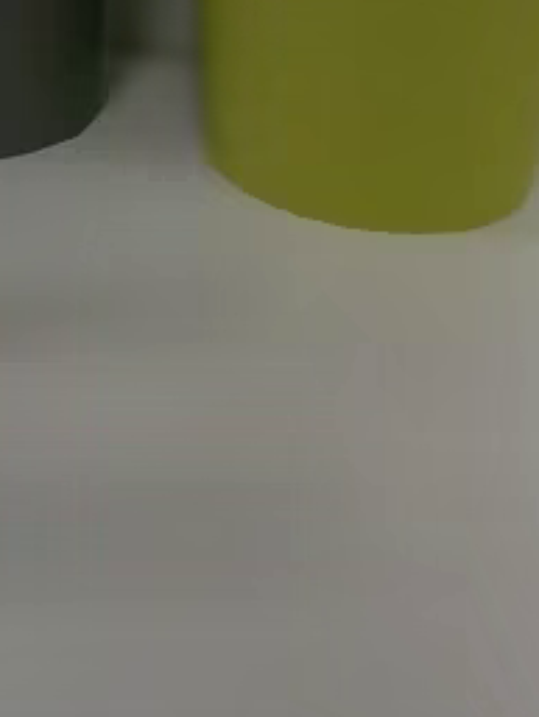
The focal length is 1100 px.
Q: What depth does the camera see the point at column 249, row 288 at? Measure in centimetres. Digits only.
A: 43.4
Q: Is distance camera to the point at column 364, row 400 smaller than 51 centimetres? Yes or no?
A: yes
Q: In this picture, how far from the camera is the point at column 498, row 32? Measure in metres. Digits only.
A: 0.443
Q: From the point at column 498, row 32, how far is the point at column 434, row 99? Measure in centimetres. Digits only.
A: 3.5
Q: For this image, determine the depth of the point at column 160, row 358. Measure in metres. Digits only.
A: 0.388
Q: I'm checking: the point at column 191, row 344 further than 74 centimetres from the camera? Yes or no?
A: no
